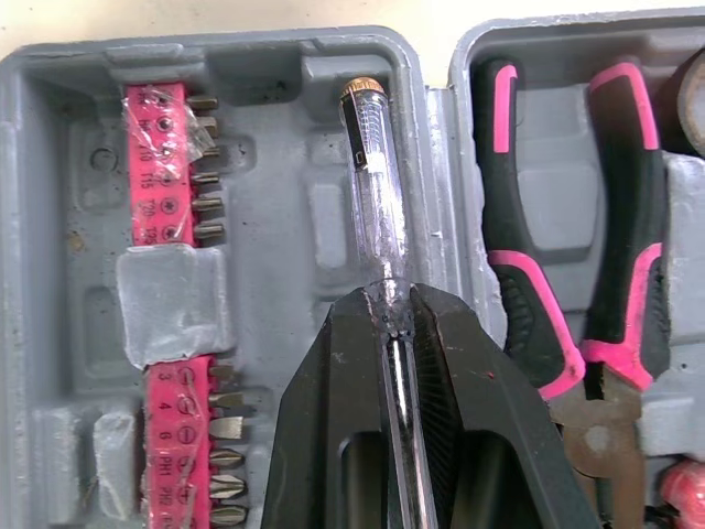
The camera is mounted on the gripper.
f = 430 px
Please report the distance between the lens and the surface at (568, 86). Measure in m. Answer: 0.135 meters
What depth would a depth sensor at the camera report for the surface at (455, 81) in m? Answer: 0.122 meters
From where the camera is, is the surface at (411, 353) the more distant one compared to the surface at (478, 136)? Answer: nope
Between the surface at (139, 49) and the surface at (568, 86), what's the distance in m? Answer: 0.128 meters
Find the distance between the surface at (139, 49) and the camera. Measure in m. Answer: 0.116 meters
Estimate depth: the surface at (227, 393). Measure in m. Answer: 0.119 meters
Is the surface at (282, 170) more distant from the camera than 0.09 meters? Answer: yep
